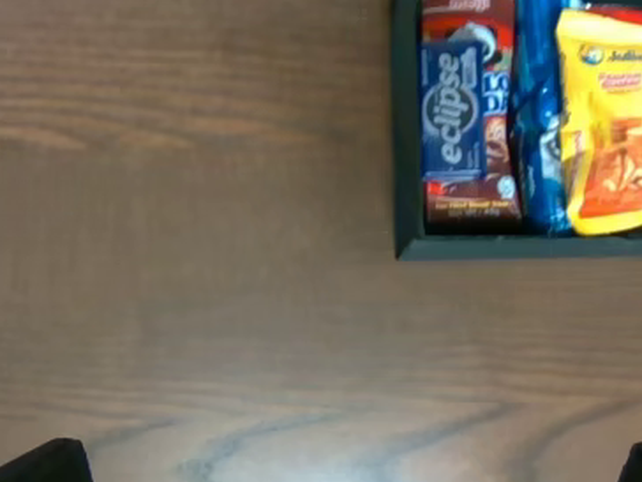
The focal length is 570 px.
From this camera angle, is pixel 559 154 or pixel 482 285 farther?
pixel 482 285

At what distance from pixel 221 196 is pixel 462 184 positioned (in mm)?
159

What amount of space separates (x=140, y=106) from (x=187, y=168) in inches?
2.16

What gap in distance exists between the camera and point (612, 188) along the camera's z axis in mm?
294

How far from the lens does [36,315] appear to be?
0.378 metres

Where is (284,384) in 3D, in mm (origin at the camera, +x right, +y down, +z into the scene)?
(-23, 93, 368)

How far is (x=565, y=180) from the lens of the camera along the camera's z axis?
311 millimetres

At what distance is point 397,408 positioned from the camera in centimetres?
36.5

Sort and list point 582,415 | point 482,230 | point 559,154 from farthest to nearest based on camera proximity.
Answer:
point 582,415 → point 482,230 → point 559,154

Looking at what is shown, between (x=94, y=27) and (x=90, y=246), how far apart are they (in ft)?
0.505

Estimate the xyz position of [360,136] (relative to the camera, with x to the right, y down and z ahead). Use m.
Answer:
(0.028, -0.071, 0.396)

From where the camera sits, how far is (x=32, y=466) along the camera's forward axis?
0.081 meters

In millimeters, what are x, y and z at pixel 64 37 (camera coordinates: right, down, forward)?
(-177, -140, 410)

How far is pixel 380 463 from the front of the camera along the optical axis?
0.359 meters

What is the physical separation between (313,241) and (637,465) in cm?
30.6

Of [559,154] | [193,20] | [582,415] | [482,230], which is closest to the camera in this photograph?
[559,154]

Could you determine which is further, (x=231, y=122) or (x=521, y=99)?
(x=231, y=122)

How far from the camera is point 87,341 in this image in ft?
1.230

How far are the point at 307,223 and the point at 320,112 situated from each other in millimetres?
78

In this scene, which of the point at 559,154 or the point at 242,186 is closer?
the point at 559,154

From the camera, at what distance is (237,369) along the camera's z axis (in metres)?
0.370

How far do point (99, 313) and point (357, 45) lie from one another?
9.92 inches

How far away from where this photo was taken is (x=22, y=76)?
40.6cm
